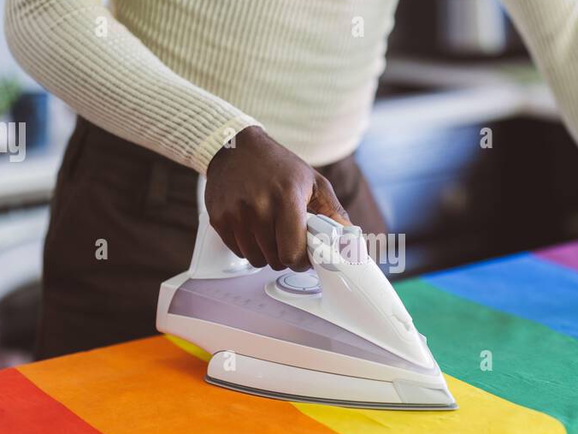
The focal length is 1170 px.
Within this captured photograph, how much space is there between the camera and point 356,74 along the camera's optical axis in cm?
138

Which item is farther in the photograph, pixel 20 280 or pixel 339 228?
pixel 20 280

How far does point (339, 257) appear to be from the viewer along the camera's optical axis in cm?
98

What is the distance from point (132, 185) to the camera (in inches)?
52.9

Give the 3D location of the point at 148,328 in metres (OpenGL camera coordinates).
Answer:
(-0.16, -0.13, -1.36)

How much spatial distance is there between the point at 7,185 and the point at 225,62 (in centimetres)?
91

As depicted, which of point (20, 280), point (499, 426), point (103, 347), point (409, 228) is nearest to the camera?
point (499, 426)

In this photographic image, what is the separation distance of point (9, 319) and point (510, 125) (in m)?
1.20

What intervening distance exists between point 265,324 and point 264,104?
360 millimetres

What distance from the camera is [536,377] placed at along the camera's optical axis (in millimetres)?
1053

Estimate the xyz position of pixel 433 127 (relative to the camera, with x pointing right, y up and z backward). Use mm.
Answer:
(315, 195, -2550)

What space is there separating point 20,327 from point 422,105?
37.6 inches

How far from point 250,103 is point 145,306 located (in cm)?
26

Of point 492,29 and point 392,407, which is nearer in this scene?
point 392,407

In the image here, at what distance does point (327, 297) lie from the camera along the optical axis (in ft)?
3.33

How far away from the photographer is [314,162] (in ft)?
4.58

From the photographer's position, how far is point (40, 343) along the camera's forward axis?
1.45 meters

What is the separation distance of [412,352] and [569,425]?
0.47 feet

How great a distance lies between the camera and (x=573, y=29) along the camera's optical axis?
137 cm

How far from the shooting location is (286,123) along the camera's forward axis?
135 cm

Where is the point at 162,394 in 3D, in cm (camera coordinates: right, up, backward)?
(-11, -16, -106)

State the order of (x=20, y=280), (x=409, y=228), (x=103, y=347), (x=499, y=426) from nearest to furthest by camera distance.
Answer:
1. (x=499, y=426)
2. (x=103, y=347)
3. (x=20, y=280)
4. (x=409, y=228)

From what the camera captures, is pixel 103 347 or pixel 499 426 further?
pixel 103 347
